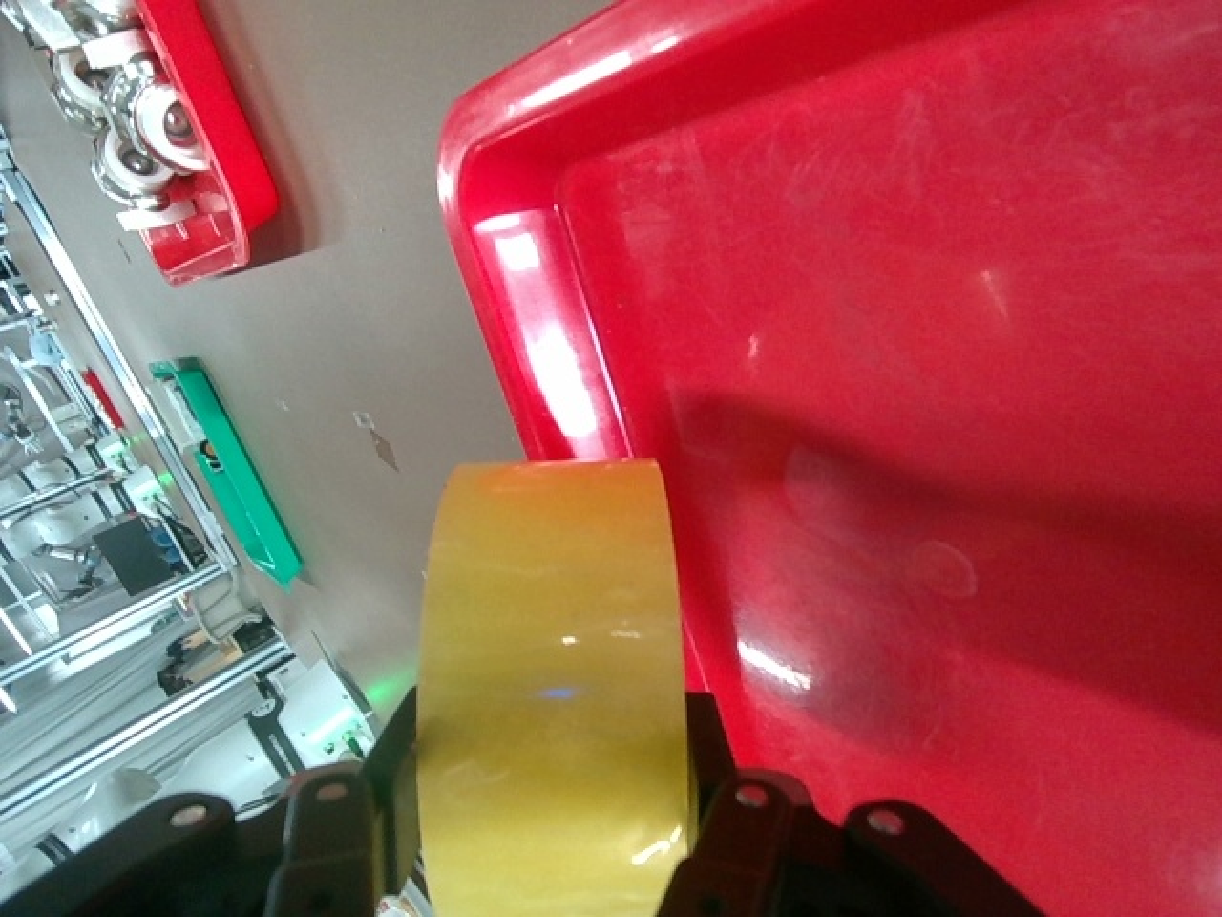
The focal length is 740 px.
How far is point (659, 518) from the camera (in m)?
0.157
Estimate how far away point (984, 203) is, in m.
0.136
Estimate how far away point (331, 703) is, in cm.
114.2
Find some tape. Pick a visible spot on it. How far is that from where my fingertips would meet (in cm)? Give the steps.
Where the fingertips would meet: at (567, 730), depth ≈ 16.4 cm
Tape: at (554, 730), depth ≈ 13.6 cm
Forward = object depth - fingertip depth = 13.6 - 16.4 = -2.8 cm
Right of the fingertips ≈ 0.0 cm
Down from the fingertips ≈ -1.0 cm
Total distance = √(forward² + right² + down²) = √((-2.8)² + 0.0² + (-1.0)²) = 3.0 cm
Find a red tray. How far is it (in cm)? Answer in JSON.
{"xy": [867, 262], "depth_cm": 15.9}
